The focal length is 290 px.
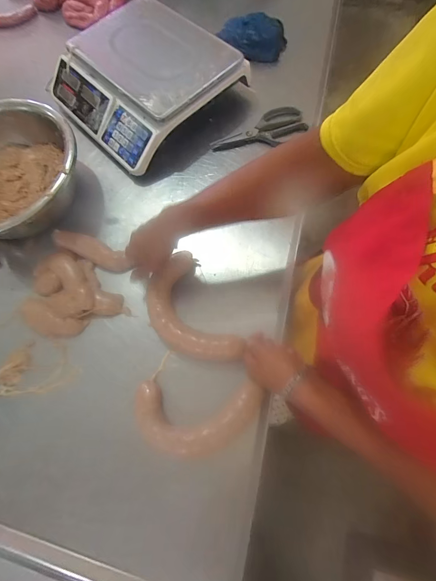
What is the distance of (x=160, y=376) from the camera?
0.47 metres

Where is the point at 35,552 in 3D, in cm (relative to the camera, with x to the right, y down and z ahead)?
(-24.9, 35.6, 41.9)

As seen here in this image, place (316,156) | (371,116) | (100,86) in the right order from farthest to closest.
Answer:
(100,86) → (316,156) → (371,116)

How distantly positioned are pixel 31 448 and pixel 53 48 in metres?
1.13

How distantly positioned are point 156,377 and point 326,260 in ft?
1.02

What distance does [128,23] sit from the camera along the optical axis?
599 mm

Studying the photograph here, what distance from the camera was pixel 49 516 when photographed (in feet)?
1.42

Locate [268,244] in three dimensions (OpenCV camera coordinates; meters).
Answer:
(0.094, -0.086, 0.541)

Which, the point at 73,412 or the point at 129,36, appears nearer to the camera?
the point at 73,412

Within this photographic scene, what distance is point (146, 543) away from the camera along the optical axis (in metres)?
0.42

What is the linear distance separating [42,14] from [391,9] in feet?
6.80

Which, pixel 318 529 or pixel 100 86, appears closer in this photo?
pixel 100 86

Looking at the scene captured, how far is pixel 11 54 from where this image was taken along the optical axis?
2.996 ft

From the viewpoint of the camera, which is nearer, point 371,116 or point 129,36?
point 371,116

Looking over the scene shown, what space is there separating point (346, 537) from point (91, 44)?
1.68 metres

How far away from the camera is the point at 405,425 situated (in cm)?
27.7

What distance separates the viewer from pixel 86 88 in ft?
1.93

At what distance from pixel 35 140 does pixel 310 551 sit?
1565 millimetres

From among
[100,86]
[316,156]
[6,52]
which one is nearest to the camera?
[316,156]

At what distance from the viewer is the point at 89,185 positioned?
619 millimetres

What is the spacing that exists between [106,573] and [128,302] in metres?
0.37

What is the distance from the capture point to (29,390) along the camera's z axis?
48.6 centimetres

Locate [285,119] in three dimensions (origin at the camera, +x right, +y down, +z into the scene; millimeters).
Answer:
(148, -375, 624)
